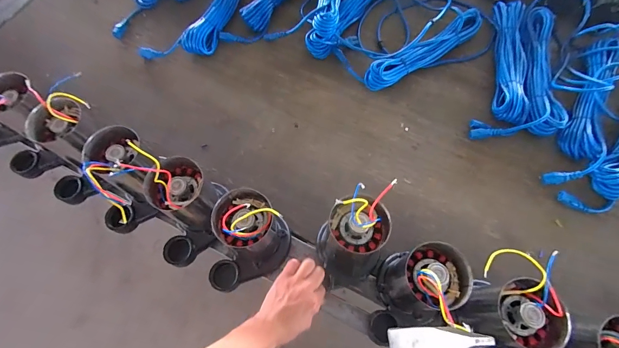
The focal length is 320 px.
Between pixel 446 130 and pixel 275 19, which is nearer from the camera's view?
pixel 446 130

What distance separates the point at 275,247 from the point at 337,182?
0.191m

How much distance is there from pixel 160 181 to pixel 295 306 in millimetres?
292

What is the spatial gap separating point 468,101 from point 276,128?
45.8 centimetres

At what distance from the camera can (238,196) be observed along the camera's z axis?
0.524 meters

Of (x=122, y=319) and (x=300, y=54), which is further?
(x=122, y=319)

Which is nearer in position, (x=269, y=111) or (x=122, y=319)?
(x=269, y=111)

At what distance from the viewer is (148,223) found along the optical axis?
1535mm

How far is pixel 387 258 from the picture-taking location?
23.78 inches

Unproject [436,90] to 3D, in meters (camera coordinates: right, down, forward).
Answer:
(0.309, -0.204, 0.776)

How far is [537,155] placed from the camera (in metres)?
0.697

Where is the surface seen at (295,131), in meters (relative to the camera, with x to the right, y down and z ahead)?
(-0.033, -0.098, 0.730)

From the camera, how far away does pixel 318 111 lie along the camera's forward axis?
0.737 m

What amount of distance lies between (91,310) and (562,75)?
2196mm

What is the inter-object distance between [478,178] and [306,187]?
14.33 inches

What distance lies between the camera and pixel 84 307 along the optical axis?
1656 millimetres

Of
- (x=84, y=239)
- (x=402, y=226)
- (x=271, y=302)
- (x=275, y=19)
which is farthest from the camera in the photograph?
(x=84, y=239)

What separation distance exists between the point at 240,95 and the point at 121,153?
31.7cm

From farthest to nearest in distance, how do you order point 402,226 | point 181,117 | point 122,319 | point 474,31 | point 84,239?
point 122,319 → point 84,239 → point 474,31 → point 181,117 → point 402,226

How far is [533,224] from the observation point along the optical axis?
646mm

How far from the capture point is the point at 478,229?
646 mm

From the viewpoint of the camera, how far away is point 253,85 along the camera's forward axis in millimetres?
784

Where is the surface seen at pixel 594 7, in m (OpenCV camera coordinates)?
(0.727, -0.424, 0.811)
